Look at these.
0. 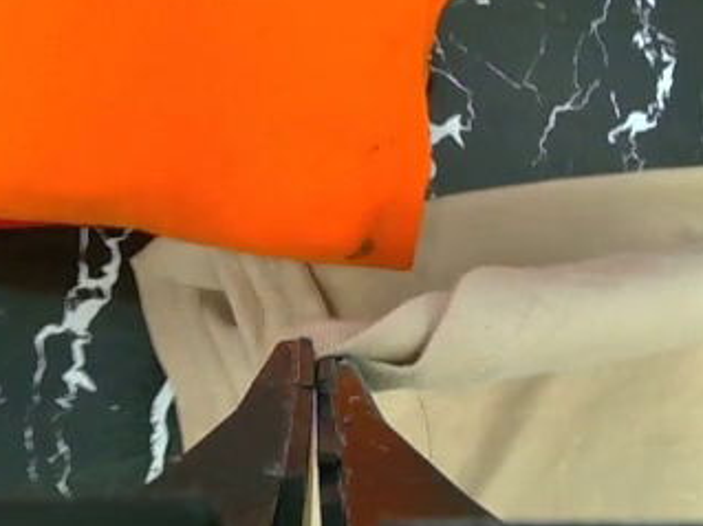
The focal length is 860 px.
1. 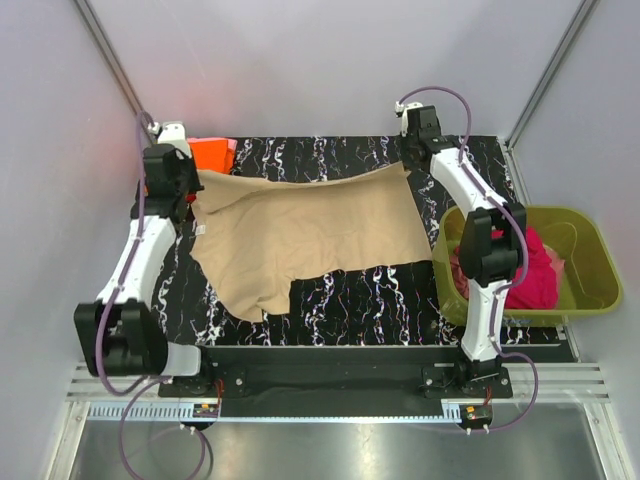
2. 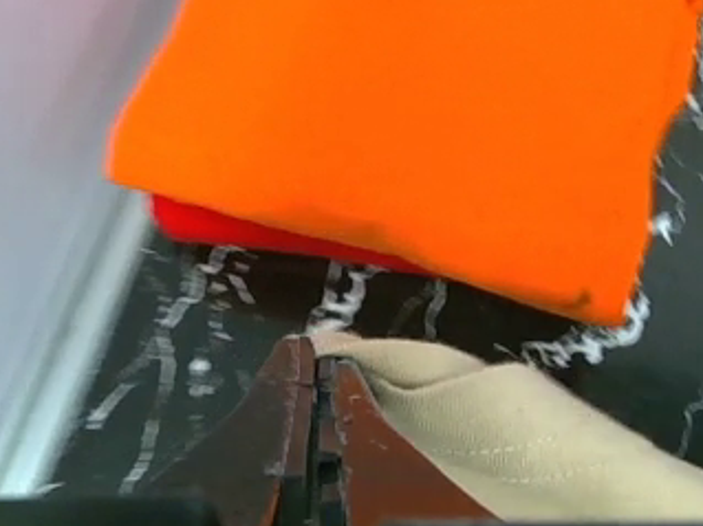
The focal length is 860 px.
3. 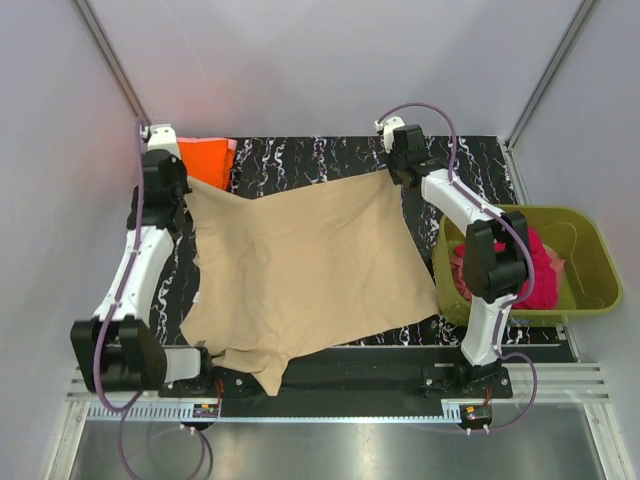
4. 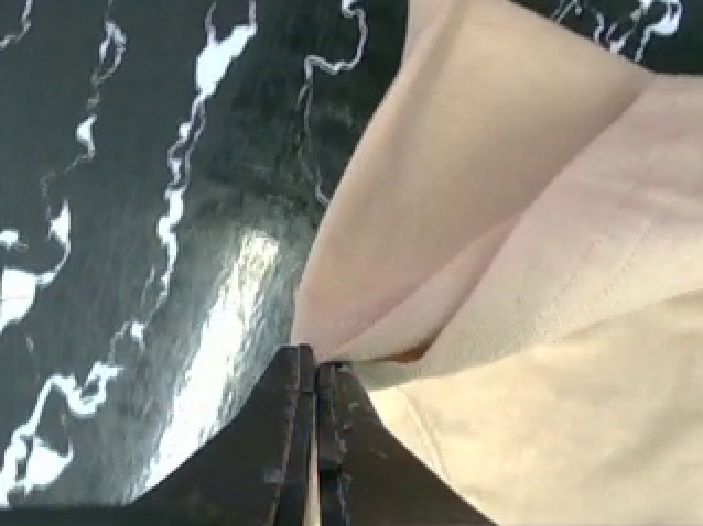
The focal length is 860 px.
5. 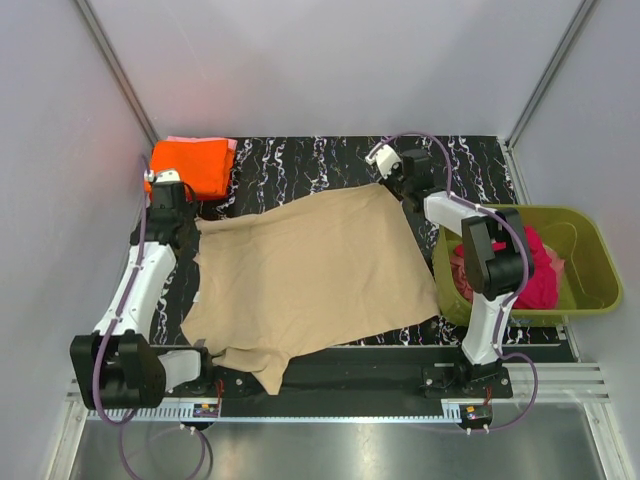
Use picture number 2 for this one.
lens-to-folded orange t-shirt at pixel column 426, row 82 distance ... 36.9cm
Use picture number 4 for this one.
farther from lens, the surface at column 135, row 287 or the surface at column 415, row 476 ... the surface at column 135, row 287
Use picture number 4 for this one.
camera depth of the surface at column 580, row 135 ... 25.3cm
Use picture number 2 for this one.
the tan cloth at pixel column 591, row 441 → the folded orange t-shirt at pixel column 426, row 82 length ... 16.6cm
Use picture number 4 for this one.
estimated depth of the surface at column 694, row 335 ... 28.5cm
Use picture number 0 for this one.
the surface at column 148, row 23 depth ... 28.4cm
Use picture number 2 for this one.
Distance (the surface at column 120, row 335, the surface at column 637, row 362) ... 25.3cm
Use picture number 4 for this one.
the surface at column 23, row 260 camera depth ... 30.0cm
